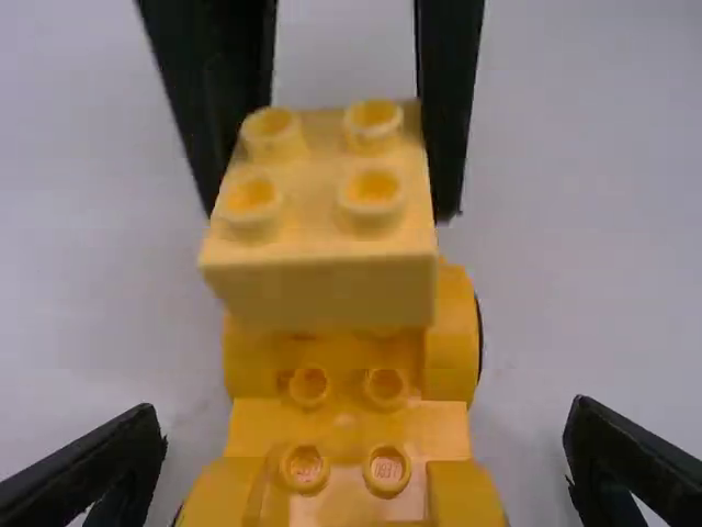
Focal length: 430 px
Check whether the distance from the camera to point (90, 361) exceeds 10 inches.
No.
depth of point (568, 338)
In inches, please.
4.9 inches from the camera.
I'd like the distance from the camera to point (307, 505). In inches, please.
The camera is 3.2 inches from point (307, 505).
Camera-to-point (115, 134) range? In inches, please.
Point (115, 134) sits about 7.2 inches away.
